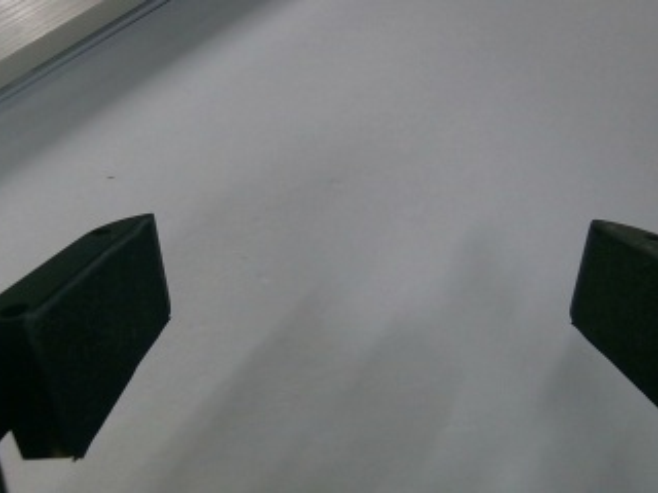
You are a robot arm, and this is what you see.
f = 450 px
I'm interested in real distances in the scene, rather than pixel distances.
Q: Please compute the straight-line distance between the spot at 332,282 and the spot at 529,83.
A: about 115 mm
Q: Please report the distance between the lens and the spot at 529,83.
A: about 174 mm
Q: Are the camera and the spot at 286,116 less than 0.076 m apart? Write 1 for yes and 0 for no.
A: 0
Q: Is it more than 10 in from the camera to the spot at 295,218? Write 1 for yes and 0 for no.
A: 0
